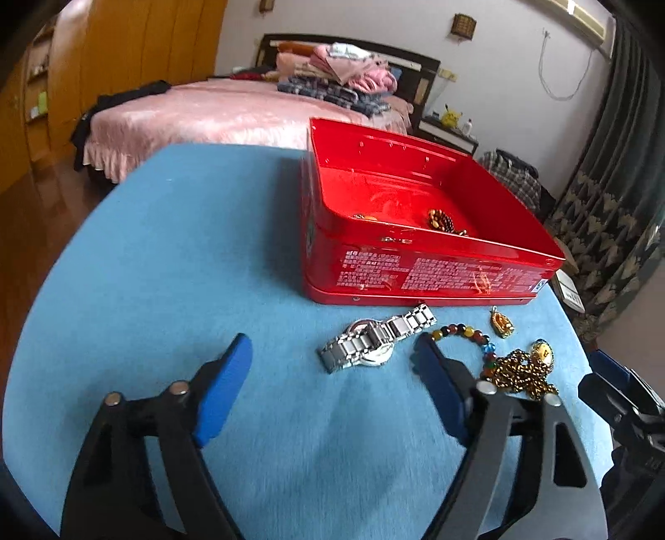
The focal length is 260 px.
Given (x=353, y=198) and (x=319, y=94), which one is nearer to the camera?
(x=353, y=198)

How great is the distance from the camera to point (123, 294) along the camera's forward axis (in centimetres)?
13.1

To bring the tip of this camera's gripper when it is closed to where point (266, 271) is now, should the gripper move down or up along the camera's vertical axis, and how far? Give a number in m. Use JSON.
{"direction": "up", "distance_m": 0.036}

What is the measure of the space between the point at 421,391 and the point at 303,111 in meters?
0.993

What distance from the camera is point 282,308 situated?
0.518ft

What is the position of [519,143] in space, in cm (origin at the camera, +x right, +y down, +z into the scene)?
(162.7, -114.6, 159.5)

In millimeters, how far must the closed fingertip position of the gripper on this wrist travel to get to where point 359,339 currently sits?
19

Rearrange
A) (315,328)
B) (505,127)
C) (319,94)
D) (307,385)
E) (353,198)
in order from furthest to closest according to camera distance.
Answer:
(505,127)
(319,94)
(353,198)
(315,328)
(307,385)

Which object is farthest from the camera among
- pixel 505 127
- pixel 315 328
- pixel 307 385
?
pixel 505 127

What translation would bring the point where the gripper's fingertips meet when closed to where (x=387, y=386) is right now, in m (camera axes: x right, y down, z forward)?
(0.031, 0.031, 0.005)

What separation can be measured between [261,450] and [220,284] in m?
0.107

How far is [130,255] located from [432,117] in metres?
2.238

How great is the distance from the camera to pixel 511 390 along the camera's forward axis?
0.140m

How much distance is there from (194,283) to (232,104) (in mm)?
915

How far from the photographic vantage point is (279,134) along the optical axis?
616mm

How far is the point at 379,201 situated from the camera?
0.283m

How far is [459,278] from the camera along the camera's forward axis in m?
0.163

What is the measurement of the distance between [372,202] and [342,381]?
0.205 meters

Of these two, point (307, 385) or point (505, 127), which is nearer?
point (307, 385)

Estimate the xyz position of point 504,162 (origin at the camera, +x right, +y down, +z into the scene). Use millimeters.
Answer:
(1348, -878, 1564)

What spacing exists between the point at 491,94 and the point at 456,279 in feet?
7.789

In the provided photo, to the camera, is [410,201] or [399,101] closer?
[410,201]

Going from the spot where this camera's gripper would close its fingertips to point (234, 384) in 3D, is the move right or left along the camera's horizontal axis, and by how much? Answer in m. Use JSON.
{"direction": "left", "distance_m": 0.038}

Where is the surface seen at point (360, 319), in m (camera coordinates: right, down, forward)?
(0.017, 0.030, 0.165)

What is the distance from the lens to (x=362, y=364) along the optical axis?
0.142m

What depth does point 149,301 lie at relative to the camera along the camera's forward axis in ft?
0.443

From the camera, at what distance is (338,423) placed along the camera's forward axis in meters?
0.115
